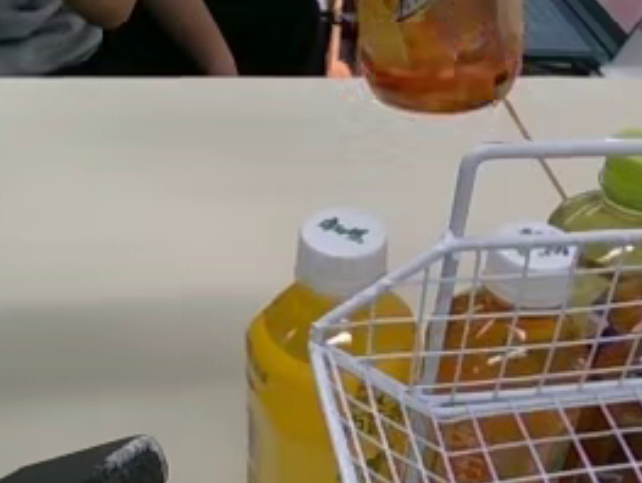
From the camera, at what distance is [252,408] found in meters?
0.337

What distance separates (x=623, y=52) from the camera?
1113 mm

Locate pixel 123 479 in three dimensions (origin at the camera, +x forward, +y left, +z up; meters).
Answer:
(0.089, 0.018, -0.022)

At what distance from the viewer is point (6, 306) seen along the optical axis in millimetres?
505

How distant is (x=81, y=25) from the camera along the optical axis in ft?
3.370

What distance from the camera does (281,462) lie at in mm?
329

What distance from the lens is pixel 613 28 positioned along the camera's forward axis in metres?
1.112

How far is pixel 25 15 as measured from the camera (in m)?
0.984

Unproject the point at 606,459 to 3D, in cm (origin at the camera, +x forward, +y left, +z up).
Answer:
(32.6, -10.2, -7.7)

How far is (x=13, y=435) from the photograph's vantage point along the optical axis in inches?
16.92

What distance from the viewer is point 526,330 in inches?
11.78
